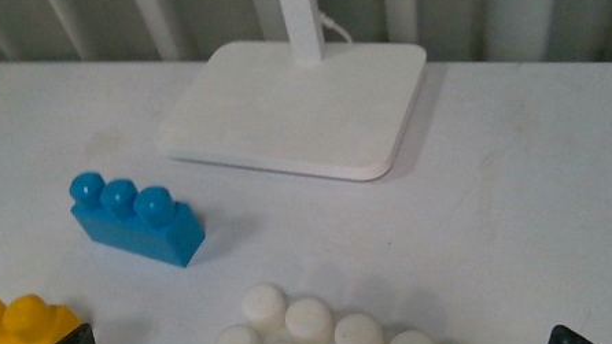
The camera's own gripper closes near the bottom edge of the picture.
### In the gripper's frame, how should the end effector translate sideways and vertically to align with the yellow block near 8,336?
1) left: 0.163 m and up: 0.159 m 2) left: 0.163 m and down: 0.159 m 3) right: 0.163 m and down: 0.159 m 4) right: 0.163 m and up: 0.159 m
2)

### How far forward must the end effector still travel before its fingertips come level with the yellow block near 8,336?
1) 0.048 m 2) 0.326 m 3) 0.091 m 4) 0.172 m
4)

